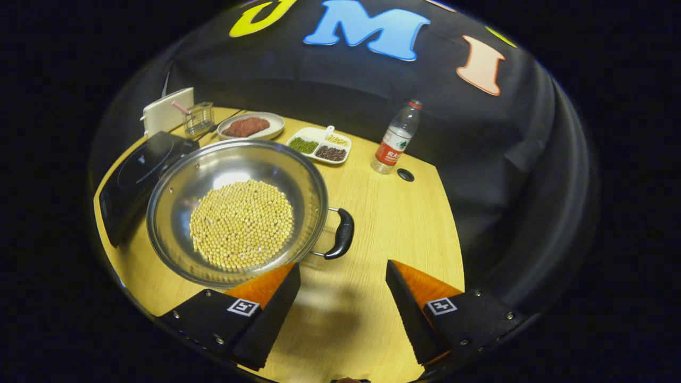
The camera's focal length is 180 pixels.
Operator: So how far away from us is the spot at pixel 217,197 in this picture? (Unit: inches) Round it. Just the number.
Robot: 9
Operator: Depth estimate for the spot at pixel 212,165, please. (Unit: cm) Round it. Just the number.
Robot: 24
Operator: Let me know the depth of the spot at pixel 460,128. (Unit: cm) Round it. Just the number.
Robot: 41
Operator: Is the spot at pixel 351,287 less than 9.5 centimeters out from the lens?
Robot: no
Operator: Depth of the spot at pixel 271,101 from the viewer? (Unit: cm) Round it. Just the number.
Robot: 50
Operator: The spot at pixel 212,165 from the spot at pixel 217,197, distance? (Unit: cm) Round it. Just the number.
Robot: 7
